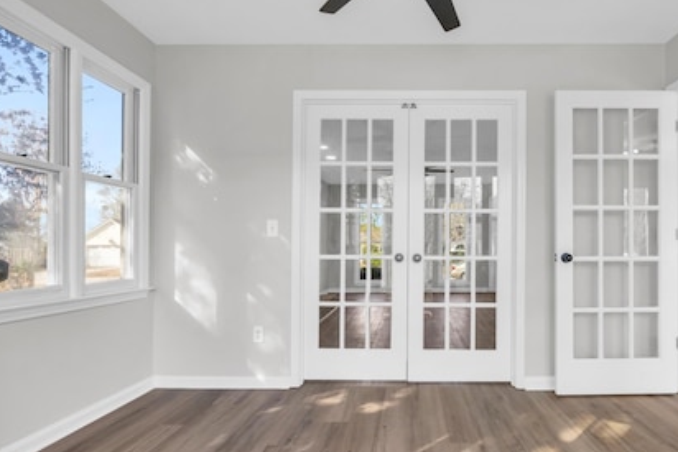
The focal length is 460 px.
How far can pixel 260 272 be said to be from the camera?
3.33 metres

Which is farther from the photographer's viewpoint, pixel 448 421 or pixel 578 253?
pixel 578 253

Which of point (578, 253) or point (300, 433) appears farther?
point (578, 253)

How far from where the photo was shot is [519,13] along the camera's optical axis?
2.70 metres

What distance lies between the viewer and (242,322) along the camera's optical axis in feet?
10.9

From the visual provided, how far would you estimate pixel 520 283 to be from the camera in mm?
3001

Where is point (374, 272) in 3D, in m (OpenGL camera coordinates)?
(0.28, -0.34, -3.31)

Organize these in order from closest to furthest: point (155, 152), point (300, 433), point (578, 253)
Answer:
point (300, 433), point (578, 253), point (155, 152)

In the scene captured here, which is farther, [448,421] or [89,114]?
[89,114]

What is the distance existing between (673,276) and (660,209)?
46 centimetres

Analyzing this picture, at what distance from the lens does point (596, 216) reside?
2913 mm

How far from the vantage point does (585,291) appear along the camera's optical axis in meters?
2.91

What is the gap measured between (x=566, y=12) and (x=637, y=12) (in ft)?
1.42

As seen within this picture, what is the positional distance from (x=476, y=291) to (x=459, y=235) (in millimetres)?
421

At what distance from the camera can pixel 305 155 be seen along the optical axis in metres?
3.35

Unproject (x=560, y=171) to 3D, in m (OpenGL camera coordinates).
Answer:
(1.48, 0.36, -2.86)

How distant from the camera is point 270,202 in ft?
11.0

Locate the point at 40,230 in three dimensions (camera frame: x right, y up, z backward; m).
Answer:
(-1.51, -0.03, -2.66)

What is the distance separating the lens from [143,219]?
3356mm

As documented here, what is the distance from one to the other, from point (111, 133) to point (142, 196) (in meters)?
0.43

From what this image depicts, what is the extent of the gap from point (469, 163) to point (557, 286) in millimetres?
1048

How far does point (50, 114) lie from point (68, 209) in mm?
506

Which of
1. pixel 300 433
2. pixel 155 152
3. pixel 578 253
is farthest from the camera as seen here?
pixel 155 152
